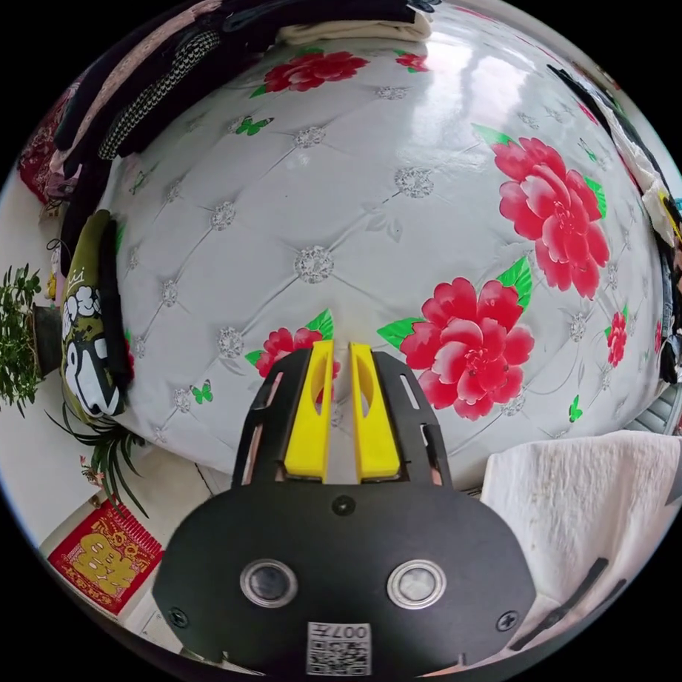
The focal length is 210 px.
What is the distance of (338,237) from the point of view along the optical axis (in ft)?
0.708

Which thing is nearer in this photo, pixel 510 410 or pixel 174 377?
pixel 510 410

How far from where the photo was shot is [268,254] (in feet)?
0.756

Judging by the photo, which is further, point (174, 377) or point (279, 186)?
point (174, 377)

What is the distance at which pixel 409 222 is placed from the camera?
20.1cm

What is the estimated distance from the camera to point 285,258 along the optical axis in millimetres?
228

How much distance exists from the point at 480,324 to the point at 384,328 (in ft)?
0.369

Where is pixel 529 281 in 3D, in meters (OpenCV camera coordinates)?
(0.232, -0.074, 0.185)

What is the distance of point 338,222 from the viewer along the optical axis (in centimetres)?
21.3

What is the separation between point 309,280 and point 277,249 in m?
0.057

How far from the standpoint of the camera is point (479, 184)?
0.577 feet

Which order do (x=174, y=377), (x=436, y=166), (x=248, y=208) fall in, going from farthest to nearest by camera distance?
(x=174, y=377) → (x=248, y=208) → (x=436, y=166)

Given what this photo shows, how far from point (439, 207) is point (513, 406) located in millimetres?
267

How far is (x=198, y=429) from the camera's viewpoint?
0.285 m

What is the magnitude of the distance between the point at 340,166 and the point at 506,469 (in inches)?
18.56

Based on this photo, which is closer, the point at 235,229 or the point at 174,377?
the point at 235,229

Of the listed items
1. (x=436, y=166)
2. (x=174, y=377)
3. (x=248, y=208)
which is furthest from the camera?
(x=174, y=377)

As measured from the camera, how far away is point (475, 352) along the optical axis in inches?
8.28

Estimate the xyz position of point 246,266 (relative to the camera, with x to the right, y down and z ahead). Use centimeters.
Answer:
(-11.9, -9.3, 23.7)

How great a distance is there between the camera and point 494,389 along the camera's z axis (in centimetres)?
21.2

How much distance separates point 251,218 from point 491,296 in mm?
307

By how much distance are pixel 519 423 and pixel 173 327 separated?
0.535 meters

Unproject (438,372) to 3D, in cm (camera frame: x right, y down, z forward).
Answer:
(11.2, 3.5, 22.1)
